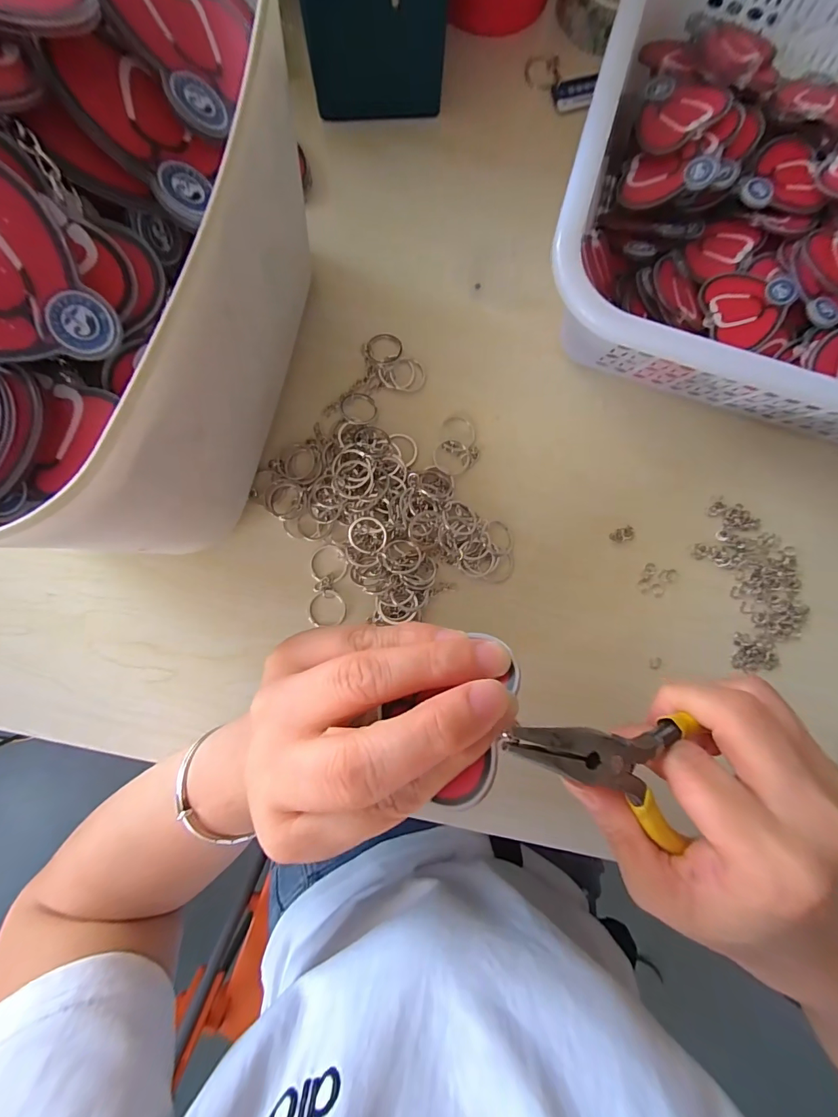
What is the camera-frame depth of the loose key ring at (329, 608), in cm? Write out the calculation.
Edge pixels: (328, 589), (328, 626)
Physical size across the view ≈ 2.4 cm
Size in pixels = 626 − 589 = 37 px
Focal length ≈ 420 px
Distance = focal length × physical size / size in pixels = 420 × 2.4 / 37 = 27.2 cm
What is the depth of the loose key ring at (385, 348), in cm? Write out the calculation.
Edge pixels: (364, 348), (402, 348)
Physical size across the view ≈ 2.6 cm
Size in pixels = 402 − 364 = 38 px
Distance = focal length × physical size / size in pixels = 420 × 2.6 / 38 = 28.7 cm
